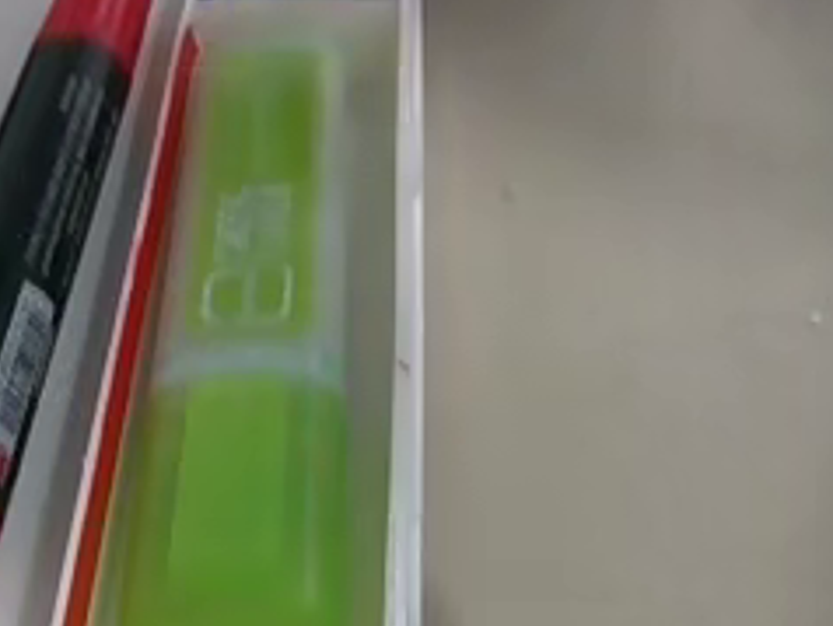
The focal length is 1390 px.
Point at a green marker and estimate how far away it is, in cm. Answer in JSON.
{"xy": [232, 568], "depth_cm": 16.2}
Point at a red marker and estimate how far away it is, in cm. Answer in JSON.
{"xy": [22, 236], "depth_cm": 19.3}
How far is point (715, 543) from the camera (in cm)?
17.2
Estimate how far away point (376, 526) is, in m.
0.173
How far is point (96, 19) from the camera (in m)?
0.229
